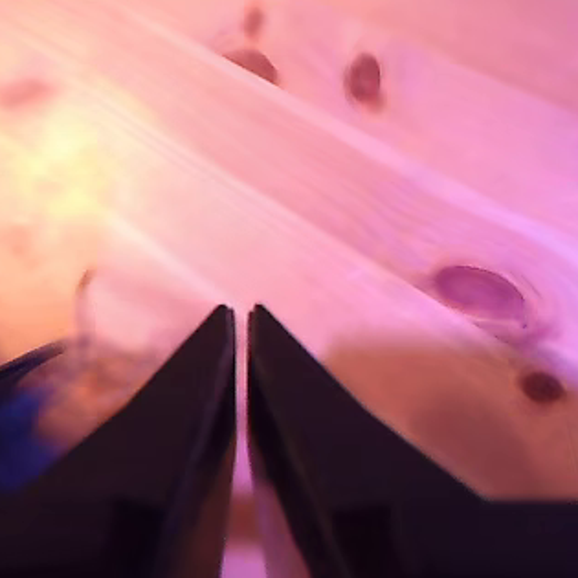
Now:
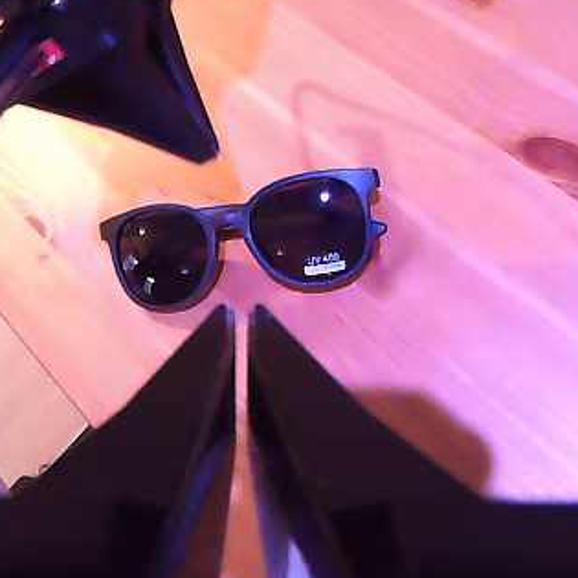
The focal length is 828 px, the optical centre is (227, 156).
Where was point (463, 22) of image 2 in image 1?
[356, 132]
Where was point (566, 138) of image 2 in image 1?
[483, 266]
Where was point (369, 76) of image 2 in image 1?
[260, 206]
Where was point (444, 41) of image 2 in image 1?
[338, 156]
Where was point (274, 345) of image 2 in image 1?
on the gripper
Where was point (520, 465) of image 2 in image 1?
out of view
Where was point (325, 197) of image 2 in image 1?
hidden
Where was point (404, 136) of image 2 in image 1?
[304, 278]
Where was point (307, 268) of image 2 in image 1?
hidden
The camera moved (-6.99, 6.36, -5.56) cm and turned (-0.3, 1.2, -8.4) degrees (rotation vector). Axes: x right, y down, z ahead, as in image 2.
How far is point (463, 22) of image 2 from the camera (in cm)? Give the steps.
Match in image 1: (356, 132)
Lens distortion: small
With the camera's turn undone = (356, 132) rotated by (0.3, -1.2, 8.4) degrees = (341, 146)
Parallax in y = 146 − 22 = 124 px
Pixels from centre = 146 − 156 = -10 px
Depth = (focal length × move down − pixels from centre × move ahead) / parallax = (828 × 6.36 − (-10) × (-5.56)) / 124 = (5266.08 − 55.6) / 124 = 5210.48 / 124 = 42.0 cm
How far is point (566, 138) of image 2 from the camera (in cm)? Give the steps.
Match in image 1: (483, 266)
Lens distortion: small
With the camera's turn undone = (483, 266) rotated by (0.3, -1.2, 8.4) degrees = (446, 296)
Parallax in y = 296 − 138 = 158 px
Pixels from centre = 296 − 156 = 140 px
Depth = (focal length × move down − pixels from centre × move ahead) / parallax = (828 × 6.36 − 140 × (-5.56)) / 158 = (5266.08 − (-778.4)) / 158 = 6044.48 / 158 = 38.3 cm
